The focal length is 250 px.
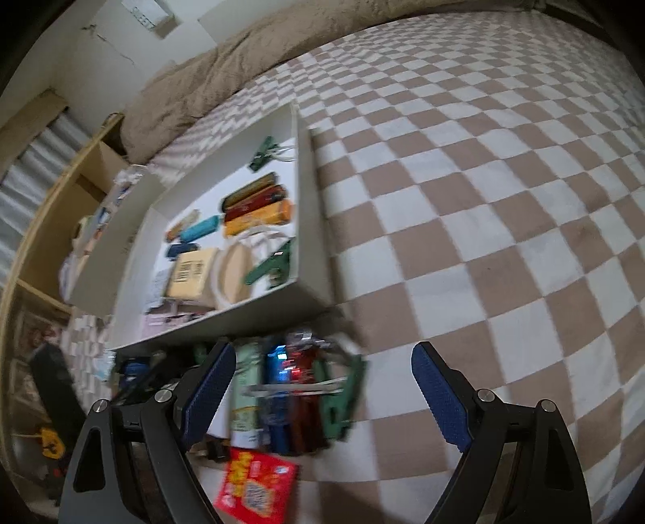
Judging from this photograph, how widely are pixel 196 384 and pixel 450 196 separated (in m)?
0.186

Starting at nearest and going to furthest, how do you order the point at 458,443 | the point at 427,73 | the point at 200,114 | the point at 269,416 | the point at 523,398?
the point at 458,443 < the point at 523,398 < the point at 269,416 < the point at 427,73 < the point at 200,114

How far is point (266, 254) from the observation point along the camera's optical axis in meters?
0.207

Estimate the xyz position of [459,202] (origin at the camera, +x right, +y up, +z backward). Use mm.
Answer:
(95, 53, -151)

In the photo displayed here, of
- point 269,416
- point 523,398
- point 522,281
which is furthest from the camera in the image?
point 269,416

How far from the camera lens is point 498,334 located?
10.7 centimetres

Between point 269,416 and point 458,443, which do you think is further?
point 269,416

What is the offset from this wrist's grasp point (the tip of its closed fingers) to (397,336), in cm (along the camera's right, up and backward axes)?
(4.0, 0.2, -0.6)

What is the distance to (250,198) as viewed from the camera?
0.825ft

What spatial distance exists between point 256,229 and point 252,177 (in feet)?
0.406

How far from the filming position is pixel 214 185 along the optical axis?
348 millimetres

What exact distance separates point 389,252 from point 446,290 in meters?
0.047

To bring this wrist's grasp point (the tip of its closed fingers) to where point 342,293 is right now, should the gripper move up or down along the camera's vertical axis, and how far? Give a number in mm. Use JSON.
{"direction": "up", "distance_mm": 25}

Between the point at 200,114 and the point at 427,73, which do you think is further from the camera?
the point at 200,114

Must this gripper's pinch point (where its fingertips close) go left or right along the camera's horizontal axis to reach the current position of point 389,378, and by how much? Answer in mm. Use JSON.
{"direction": "right", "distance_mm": 34}

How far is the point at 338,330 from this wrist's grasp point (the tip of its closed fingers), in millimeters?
27

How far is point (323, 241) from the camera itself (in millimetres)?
180

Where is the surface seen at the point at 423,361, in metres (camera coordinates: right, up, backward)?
(0.042, -0.037, -0.097)

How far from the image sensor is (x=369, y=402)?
12.6 cm

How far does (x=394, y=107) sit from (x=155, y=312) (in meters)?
0.391

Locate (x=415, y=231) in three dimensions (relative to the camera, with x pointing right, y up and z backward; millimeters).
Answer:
(61, 31, -158)

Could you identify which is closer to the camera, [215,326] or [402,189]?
[215,326]

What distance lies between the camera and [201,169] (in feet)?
1.059

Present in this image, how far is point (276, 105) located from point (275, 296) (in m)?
0.451

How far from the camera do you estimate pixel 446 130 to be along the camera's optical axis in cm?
18.7

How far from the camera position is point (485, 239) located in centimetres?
13.3

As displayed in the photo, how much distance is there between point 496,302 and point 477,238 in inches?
1.70
